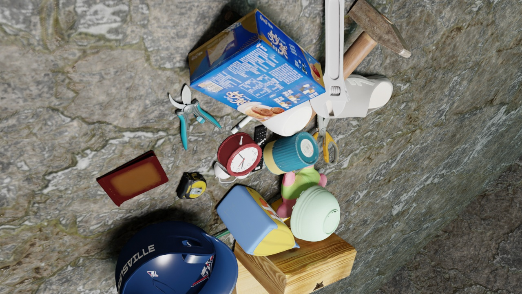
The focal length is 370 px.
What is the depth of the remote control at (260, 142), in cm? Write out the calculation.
Edges: (260, 125), (256, 171)
Physical size across the view ≈ 11.0 cm
Apparent size = √((260 − 256)² + (171 − 125)²) = 46 px
Distance from the camera = focal length × physical size ÷ apparent size = 370 × 11.0 ÷ 46 = 88.5 cm
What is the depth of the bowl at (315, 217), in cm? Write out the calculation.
Edges: (315, 185), (315, 241)
Physical size across the view ≈ 14.4 cm
Apparent size = 241 − 185 = 56 px
Distance from the camera = focal length × physical size ÷ apparent size = 370 × 14.4 ÷ 56 = 95.1 cm
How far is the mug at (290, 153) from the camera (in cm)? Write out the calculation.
Edges: (263, 161), (318, 145)
Physical size across the view ≈ 13.2 cm
Apparent size = √((318 − 263)² + (161 − 145)²) = 57 px
Distance from the camera = focal length × physical size ÷ apparent size = 370 × 13.2 ÷ 57 = 85.7 cm
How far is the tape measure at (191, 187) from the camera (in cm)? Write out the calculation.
Edges: (177, 187), (206, 187)
Physical size across the view ≈ 6.5 cm
Apparent size = 206 − 177 = 29 px
Distance from the camera = focal length × physical size ÷ apparent size = 370 × 6.5 ÷ 29 = 82.9 cm
